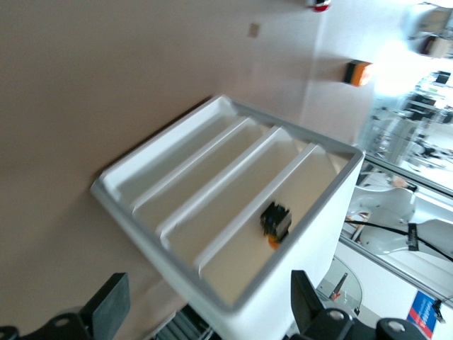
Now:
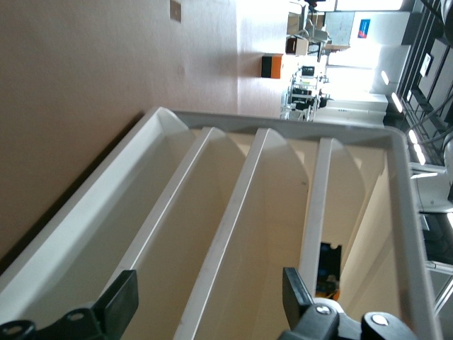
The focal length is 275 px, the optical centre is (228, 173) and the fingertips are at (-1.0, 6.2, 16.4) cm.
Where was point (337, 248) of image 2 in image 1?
[286, 210]
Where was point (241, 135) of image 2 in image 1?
[266, 127]
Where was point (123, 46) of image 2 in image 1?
[206, 55]
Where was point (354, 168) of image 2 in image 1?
[331, 169]
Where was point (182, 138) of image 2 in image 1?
[230, 119]
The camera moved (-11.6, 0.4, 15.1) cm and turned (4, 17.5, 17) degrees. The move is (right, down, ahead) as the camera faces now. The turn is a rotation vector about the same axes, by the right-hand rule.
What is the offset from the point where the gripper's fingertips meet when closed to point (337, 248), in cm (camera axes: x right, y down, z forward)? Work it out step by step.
Match in image 1: (286, 210)
Lens distortion: small
Corrected for the turn = (286, 210) rotated by (-4, -17.5, -17) degrees = (213, 222)
Shift in x = 213 - 337 = -124 px
Pixels from centre = 213 - 228 = -15 px
Depth = (focal length * move right - pixels from centre * move ahead) / shift = (275 * (-11.6) - (-15) * 15.1) / (-124) = (-3190 - (-226.5)) / (-124) = -2963.5 / (-124) = 23.9 cm
Right of the camera = (x - centre x) * depth / focal length = (337 - 228) * 23.9 / 275 = 9.5 cm
Down from the camera = (y - centre y) * depth / focal length = (248 - 173) * 23.9 / 275 = 6.5 cm
From the fingertips = (right, down, depth) - fingertips = (9.5, 6.5, 23.9) - (-1.0, 6.2, 16.4) = (10.5, 0.3, 7.5) cm
Is that point where the fingertips would close? no
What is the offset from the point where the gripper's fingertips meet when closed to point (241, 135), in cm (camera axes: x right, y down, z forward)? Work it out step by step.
Match in image 1: (266, 127)
Lens distortion: small
Corrected for the turn = (266, 127) rotated by (-4, -17.5, -17) degrees = (170, 149)
Shift in x = 170 - 241 = -71 px
Pixels from centre = 170 - 228 = -58 px
Depth = (focal length * move right - pixels from centre * move ahead) / shift = (275 * (-11.6) - (-58) * 15.1) / (-71) = (-3190 - (-875.8)) / (-71) = -2314.2 / (-71) = 32.6 cm
Right of the camera = (x - centre x) * depth / focal length = (241 - 228) * 32.6 / 275 = 1.5 cm
Down from the camera = (y - centre y) * depth / focal length = (135 - 173) * 32.6 / 275 = -4.5 cm
From the fingertips = (right, down, depth) - fingertips = (1.5, -4.5, 32.6) - (-1.0, 6.2, 16.4) = (2.5, -10.7, 16.2) cm
Is that point where the fingertips would close? no
